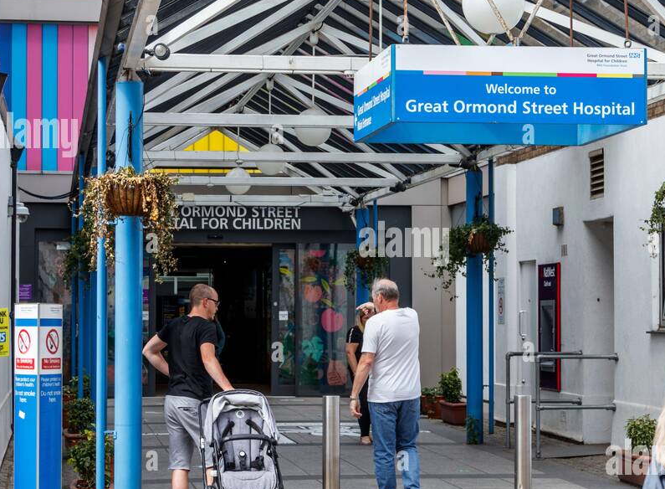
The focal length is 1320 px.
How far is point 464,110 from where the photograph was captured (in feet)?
28.0

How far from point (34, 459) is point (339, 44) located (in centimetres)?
823

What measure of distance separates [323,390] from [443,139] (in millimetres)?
13838

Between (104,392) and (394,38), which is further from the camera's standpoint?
(394,38)

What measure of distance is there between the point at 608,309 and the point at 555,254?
1443 millimetres

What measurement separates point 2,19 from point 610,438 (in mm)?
13038

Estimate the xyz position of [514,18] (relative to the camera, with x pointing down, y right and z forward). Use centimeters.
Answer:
(-159, 128, 928)

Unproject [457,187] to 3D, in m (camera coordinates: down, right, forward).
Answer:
(-1.03, 2.28, 23.92)

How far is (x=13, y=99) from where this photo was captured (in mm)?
22958

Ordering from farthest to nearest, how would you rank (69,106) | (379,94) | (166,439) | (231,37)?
1. (69,106)
2. (166,439)
3. (231,37)
4. (379,94)

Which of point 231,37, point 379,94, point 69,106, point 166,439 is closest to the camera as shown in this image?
point 379,94

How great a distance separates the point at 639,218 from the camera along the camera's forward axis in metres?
14.8

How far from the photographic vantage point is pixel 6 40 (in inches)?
905

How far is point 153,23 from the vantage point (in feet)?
31.3

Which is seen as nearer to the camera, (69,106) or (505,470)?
(505,470)

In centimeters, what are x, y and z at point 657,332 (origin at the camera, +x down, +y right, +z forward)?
(96, 355, 1425)

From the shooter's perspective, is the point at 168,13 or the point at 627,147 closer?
the point at 168,13

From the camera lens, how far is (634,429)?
38.1 ft

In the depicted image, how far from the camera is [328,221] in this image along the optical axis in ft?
80.0

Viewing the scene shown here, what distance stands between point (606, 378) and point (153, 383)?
11.1 m

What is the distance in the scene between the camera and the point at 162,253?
9.67 meters

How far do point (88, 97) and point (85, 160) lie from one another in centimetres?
333

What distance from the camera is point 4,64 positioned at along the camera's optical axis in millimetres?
22809
